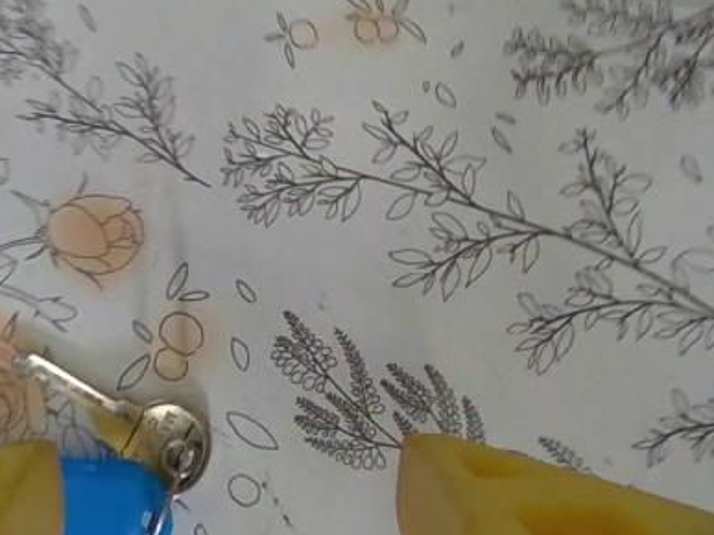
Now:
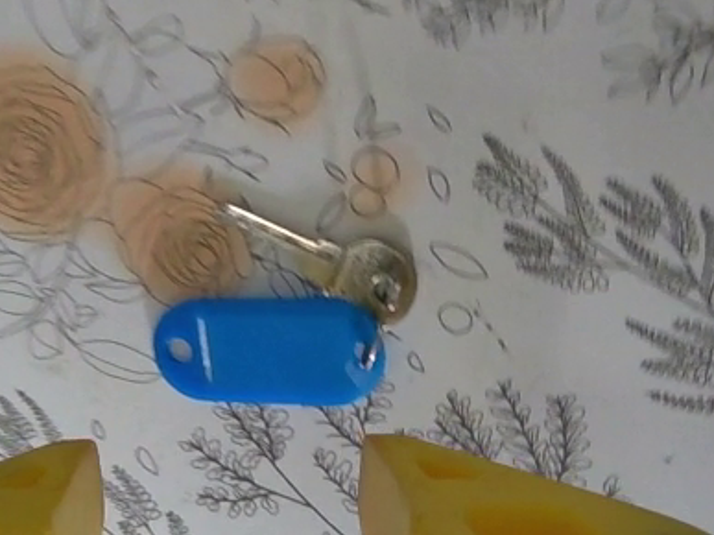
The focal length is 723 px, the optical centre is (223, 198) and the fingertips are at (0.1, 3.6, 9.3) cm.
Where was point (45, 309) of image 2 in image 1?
out of view
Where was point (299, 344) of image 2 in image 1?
[85, 509]
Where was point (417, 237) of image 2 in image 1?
[215, 403]
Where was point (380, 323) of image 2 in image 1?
[170, 490]
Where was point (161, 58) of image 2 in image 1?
out of view
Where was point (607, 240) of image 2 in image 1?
[386, 421]
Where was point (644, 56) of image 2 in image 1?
[423, 255]
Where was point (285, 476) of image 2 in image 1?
out of view
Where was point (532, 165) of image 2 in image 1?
[325, 343]
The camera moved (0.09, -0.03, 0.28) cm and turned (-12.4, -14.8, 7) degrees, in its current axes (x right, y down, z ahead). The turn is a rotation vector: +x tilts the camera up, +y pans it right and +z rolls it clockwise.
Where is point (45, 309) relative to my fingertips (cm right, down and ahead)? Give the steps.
Same point in image 1: out of view, so can't triangulate
Depth by eye ≈ 16.3 cm
Right of the camera = (x - centre x) * depth / focal length = (45 - 223) * 16.3 / 723 = -4.0 cm
Down from the camera = (y - centre y) * depth / focal length = (309 - 198) * 16.3 / 723 = 2.5 cm
From the fingertips = (right, down, depth) - fingertips = (-4.0, 2.5, 16.3) - (0.1, 3.6, 9.3) = (-4.1, -1.1, 7.0) cm
Would closing now pinch that exact spot? no
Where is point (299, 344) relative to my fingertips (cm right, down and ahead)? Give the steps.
Same point in image 1: (85, 509)
Lens distortion: small
With the camera's turn undone = (85, 509) rotated by (12.4, 14.8, -7) degrees = (303, 337)
Parallax in y = 337 - 344 = -7 px, too small to triangulate
Depth by eye ≈ 14.0 cm
Right of the camera = (x - centre x) * depth / focal length = (299 - 223) * 14.0 / 723 = 1.5 cm
Down from the camera = (y - centre y) * depth / focal length = (344 - 198) * 14.0 / 723 = 2.8 cm
From the fingertips = (right, down, depth) - fingertips = (1.5, 2.8, 14.0) - (0.1, 3.6, 9.3) = (1.4, -0.8, 4.7) cm
Would closing now pinch that exact spot? no
